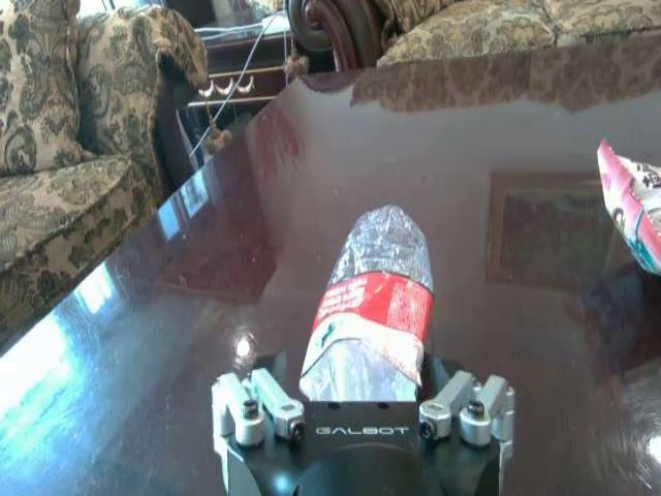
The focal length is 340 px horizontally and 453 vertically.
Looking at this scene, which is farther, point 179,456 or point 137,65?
point 137,65

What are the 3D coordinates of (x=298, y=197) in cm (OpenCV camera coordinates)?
(-4.5, -5.0, 41.7)

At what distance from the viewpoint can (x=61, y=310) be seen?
341 mm

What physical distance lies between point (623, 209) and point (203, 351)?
340 mm

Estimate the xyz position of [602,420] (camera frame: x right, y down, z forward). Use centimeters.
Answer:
(14.9, 7.0, 18.7)

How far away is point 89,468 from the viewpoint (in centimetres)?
22.0

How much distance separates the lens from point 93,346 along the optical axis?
0.981ft

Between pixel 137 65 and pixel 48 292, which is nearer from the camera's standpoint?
pixel 48 292

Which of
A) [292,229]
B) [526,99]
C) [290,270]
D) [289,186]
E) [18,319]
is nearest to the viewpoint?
[290,270]

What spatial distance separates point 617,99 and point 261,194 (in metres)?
0.49

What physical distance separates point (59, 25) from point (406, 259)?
1047 mm

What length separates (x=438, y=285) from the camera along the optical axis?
0.909 feet

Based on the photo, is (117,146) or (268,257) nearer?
(268,257)

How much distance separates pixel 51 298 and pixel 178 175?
40.5 centimetres

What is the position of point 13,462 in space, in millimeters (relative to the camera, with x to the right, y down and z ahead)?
(-224, 110, 234)

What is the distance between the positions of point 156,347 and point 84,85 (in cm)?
85.7

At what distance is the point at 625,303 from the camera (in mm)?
235

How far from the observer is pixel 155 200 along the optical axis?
0.89 m

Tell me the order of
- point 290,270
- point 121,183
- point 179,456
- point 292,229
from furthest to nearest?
point 121,183 > point 292,229 > point 290,270 > point 179,456

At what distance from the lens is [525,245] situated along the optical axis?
0.29 meters

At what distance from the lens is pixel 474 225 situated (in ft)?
1.06

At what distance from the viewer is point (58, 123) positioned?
822 millimetres

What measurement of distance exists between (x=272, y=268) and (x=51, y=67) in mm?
874
